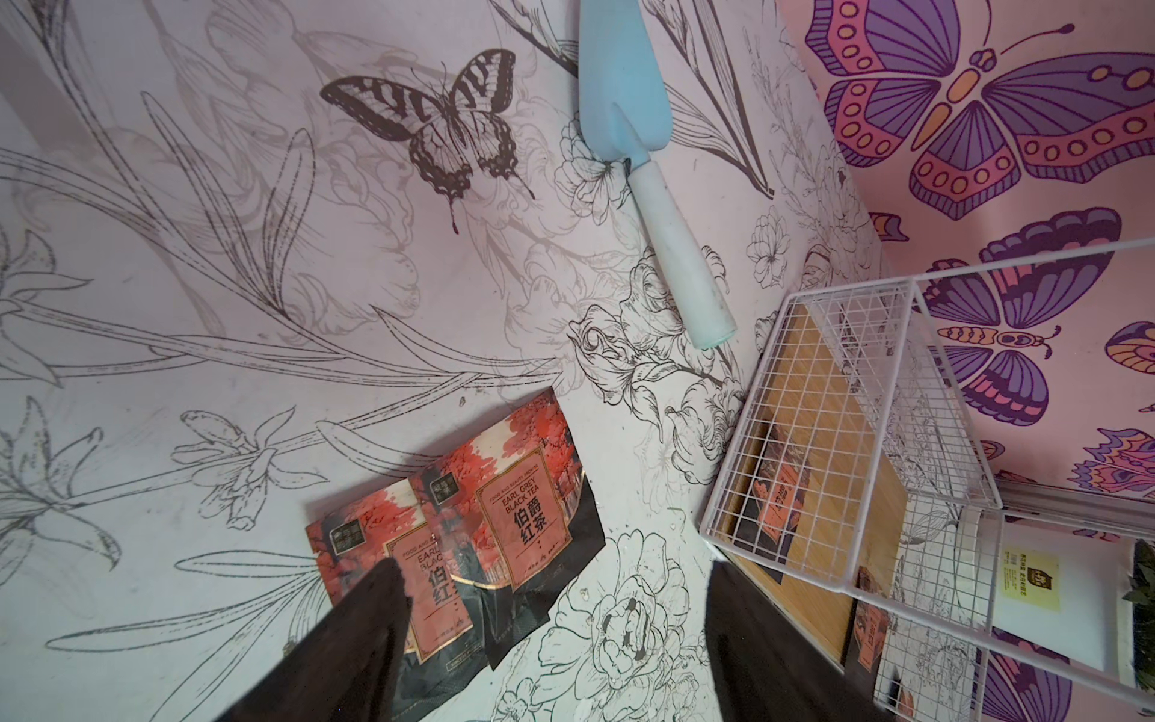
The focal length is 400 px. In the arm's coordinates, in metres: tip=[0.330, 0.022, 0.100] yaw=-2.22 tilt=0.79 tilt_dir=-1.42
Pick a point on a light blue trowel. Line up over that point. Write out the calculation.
Light blue trowel: pixel (623, 101)
Going straight down, the gripper lands at: (443, 501)
Gap right in the image ≈ 0.100 m
Gap up in the image ≈ 0.191 m
Image right, in the arm's axes = (cos(yaw), sin(yaw)) = (cos(-2.22), sin(-2.22)) = (-0.605, -0.797)
Image up, in the arm's axes = (-sin(yaw), cos(yaw)) = (0.797, -0.605)
Move = gap right * image right + gap up * image up = 0.100 * (-0.605, -0.797) + 0.191 * (0.797, -0.605) = (0.092, -0.195) m
Goal = tip + move = (0.330, 0.022) + (0.092, -0.195) = (0.422, -0.173) m
Distance to move = sqrt(0.092^2 + (-0.195)^2) = 0.216 m
Lined up to begin with (within 0.02 m)? 0.216 >= 0.02, so no
